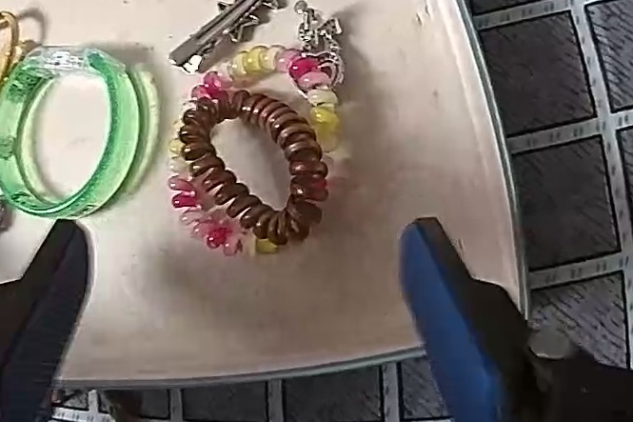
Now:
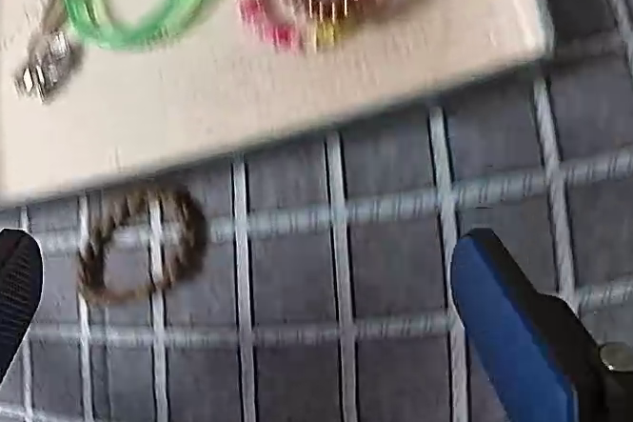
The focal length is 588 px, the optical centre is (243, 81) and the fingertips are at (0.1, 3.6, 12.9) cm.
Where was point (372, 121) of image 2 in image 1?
[317, 376]
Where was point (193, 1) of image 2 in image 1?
[122, 175]
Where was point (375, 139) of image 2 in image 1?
[319, 382]
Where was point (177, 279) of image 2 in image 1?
out of view
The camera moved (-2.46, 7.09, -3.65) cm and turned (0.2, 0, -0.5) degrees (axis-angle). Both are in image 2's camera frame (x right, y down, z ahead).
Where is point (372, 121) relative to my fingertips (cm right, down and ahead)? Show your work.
Same point in image 1: (317, 376)
Lens distortion: too large to triangulate
Depth by eye ≈ 19.8 cm
Right of the camera = (x − centre x) × depth / focal length = (372 − 243) × 19.8 / 588 = 4.3 cm
Down from the camera = (y − centre y) × depth / focal length = (121 − 81) × 19.8 / 588 = 1.3 cm
From the fingertips = (right, down, depth) − fingertips = (4.3, 1.3, 19.8) − (0.1, 3.6, 12.9) = (4.2, -2.3, 6.9) cm
Would the fingertips close on that exact spot? no
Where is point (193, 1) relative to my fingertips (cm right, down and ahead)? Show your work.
Same point in image 1: (122, 175)
Lens distortion: small
With the camera's turn undone = (122, 175) rotated by (-0.2, 0, 0.5) degrees = (121, 176)
Shift in y = 176 − 1 = 175 px
Pixels from centre = 176 − 81 = 95 px
Depth = (focal length × move down − pixels from centre × move ahead) / shift = (588 × 7.09 − 95 × (-3.65)) / 175 = (4168.92 − (-346.75)) / 175 = 4515.67 / 175 = 25.8 cm
Right of the camera = (x − centre x) × depth / focal length = (193 − 243) × 25.8 / 588 = -2.2 cm
Down from the camera = (y − centre y) × depth / focal length = (1 − 81) × 25.8 / 588 = -3.5 cm
From the fingertips = (right, down, depth) − fingertips = (-2.2, -3.5, 25.8) − (0.1, 3.6, 12.9) = (-2.3, -7.1, 12.9) cm
Would the fingertips close on that exact spot? no
